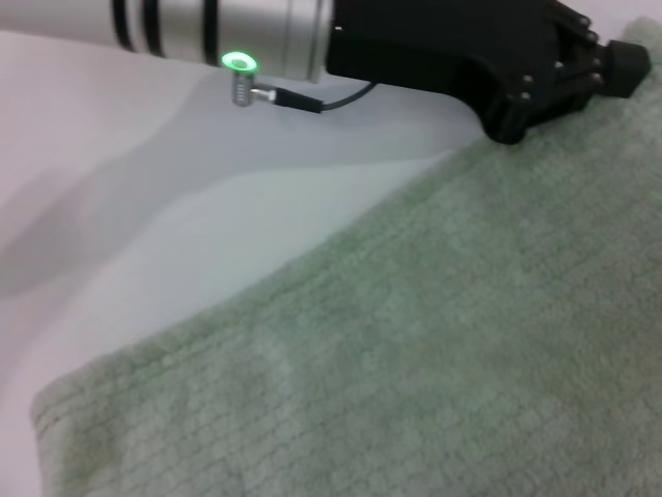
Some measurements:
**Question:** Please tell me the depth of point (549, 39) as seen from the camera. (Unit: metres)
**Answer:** 0.270m

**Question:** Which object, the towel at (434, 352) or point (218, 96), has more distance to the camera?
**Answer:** point (218, 96)

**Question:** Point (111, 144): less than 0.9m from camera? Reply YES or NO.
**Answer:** YES

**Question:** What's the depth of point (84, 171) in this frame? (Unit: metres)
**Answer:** 0.398m

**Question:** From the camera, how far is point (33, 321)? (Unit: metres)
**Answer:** 0.348m

